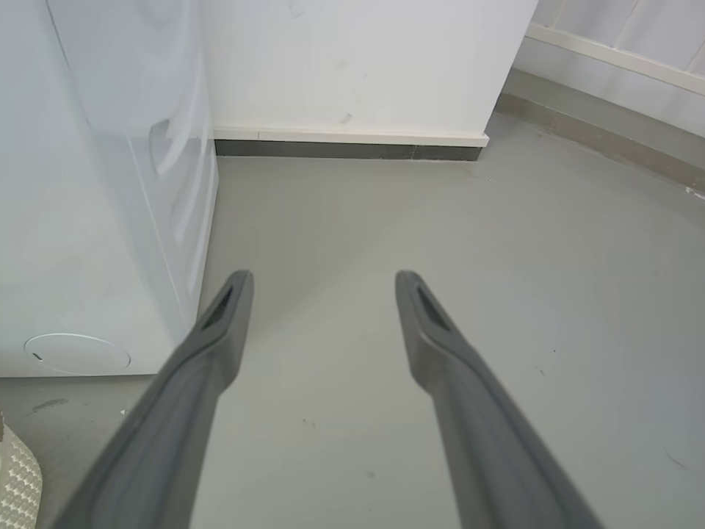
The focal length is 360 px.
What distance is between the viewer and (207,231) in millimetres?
657

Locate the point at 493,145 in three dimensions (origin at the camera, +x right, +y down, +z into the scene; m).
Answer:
(0.415, -0.354, 1.103)

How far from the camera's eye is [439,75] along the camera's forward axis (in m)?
0.834

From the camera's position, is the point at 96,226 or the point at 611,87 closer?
the point at 96,226

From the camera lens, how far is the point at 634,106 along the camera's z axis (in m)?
1.277

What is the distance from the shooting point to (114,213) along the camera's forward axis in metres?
0.260

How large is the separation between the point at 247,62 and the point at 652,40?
1.217 m

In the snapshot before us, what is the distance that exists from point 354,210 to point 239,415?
0.490m

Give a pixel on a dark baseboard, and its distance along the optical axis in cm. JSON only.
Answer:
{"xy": [349, 148], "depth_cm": 92.6}

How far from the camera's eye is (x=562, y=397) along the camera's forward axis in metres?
0.569

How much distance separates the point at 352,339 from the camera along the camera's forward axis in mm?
582

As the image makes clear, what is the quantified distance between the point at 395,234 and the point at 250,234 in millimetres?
299

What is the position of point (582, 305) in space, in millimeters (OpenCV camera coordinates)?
(429, 76, 711)

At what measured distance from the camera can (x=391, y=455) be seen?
0.473 m

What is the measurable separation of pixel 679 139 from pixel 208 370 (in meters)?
1.566

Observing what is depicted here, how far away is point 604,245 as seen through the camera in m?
0.846

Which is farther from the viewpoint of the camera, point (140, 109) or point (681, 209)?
point (681, 209)

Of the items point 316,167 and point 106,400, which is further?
point 316,167
